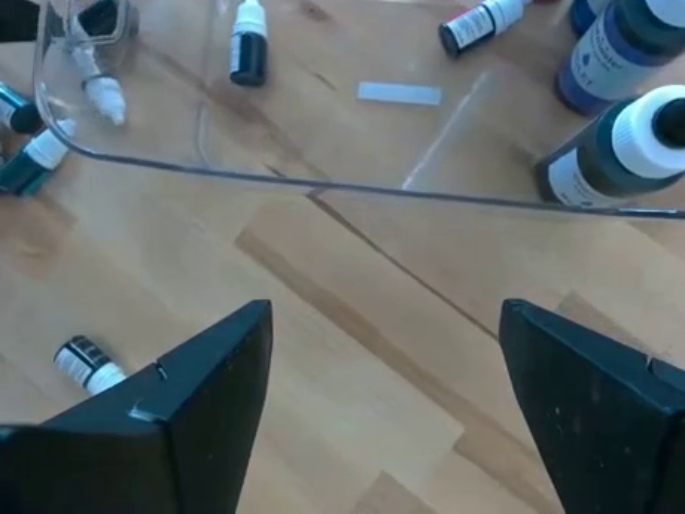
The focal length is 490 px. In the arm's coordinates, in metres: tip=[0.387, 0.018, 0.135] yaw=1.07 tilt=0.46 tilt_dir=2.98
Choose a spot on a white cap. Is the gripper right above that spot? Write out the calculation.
White cap: pixel (647, 157)
Spot straight below the gripper: (417, 299)
Gap right in the image: about 0.074 m
Gap up in the image: about 0.048 m
Image right, in the arm's axes = (cos(yaw), sin(yaw)) = (cos(1.07), sin(1.07)) = (0.480, 0.877)
Image up, in the arm's axes = (-sin(yaw), cos(yaw)) = (-0.877, 0.480)
Move = gap right * image right + gap up * image up = 0.074 * (0.480, 0.877) + 0.048 * (-0.877, 0.480) = (-0.007, 0.088) m
Goal = tip + move = (0.387, 0.018) + (-0.007, 0.088) = (0.380, 0.106) m
Distance to move = sqrt((-0.007)^2 + 0.088^2) = 0.088 m
Lined up (within 0.02 m)? 0.088 >= 0.02, so no
